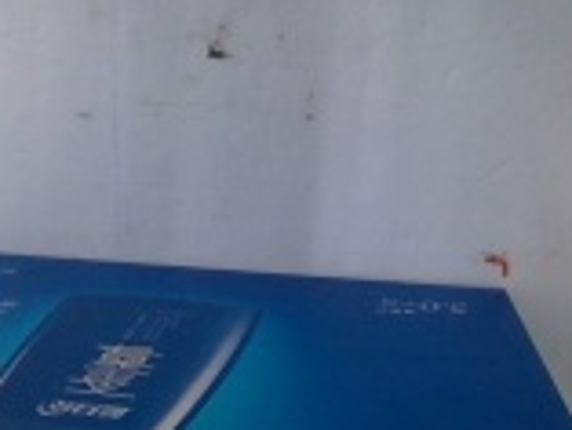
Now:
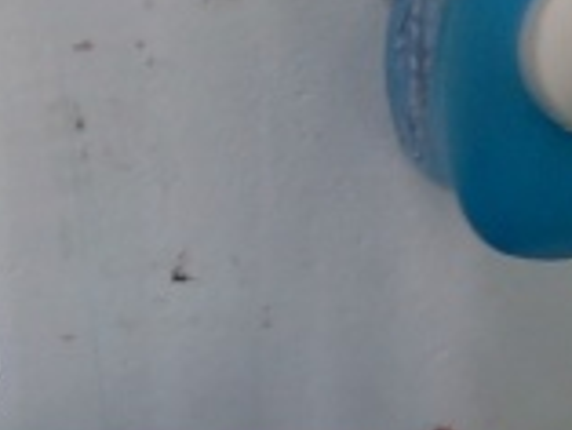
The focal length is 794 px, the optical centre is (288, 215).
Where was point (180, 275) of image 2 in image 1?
[217, 50]
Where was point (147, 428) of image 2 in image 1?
[165, 227]
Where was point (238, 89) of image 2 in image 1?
out of view
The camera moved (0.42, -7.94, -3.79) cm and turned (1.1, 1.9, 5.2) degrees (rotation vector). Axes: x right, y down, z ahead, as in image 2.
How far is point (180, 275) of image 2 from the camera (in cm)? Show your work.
Match in image 1: (217, 50)
Lens distortion: small
Without the rotation = (217, 50) rotated by (-1.1, -1.9, -5.2) degrees = (177, 74)
Disparity in y = 74 - 275 = -201 px
Pixels from centre = 74 - 215 = -141 px
Depth = (focal length * move down - pixels from centre * move ahead) / disparity = (794 * (-7.94) - (-141) * (-3.79)) / (-201) = (-6304.36 - 534.39) / (-201) = -6838.75 / (-201) = 34.0 cm
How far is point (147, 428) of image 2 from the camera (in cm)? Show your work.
Match in image 1: (165, 227)
Lens distortion: small
Without the rotation = (165, 227) rotated by (-1.1, -1.9, -5.2) degrees = (140, 255)
Disparity in y = 255 - 428 = -173 px
Pixels from centre = 255 - 215 = 40 px
Depth = (focal length * move down - pixels from centre * move ahead) / disparity = (794 * (-7.94) - 40 * (-3.79)) / (-173) = (-6304.36 - (-151.6)) / (-173) = -6152.76 / (-173) = 35.6 cm
